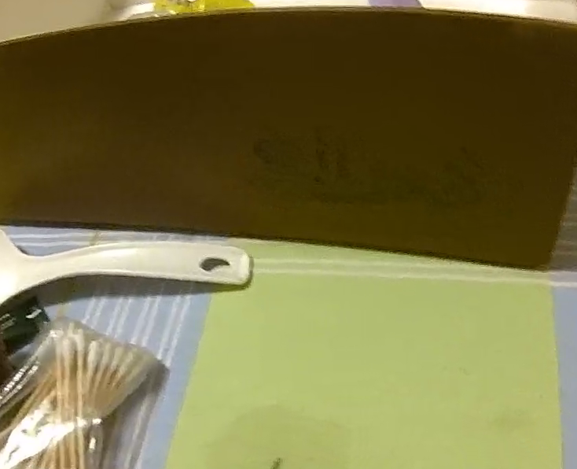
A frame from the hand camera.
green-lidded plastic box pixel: Not in frame
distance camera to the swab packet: 20.3 centimetres
